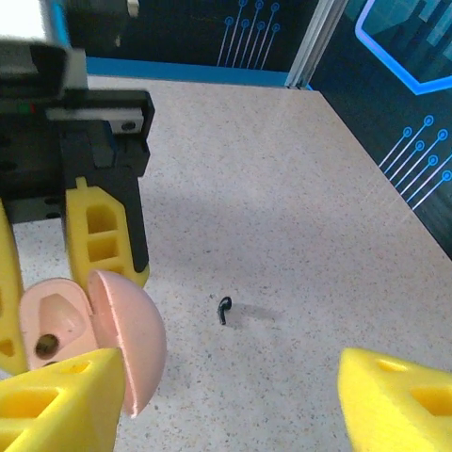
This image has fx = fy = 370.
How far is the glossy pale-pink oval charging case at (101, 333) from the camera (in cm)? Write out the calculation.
Real size ≈ 4.8 cm
Edge pixels: (22, 297), (164, 363)
Size in pixels = √((164 − 22)² + (363 − 297)²) = 157 px
Depth = focal length × real size ÷ size in pixels = 370 × 4.8 ÷ 157 = 11.3 cm
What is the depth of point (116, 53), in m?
0.718
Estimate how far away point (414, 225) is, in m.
0.634
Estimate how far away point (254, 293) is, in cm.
45.8
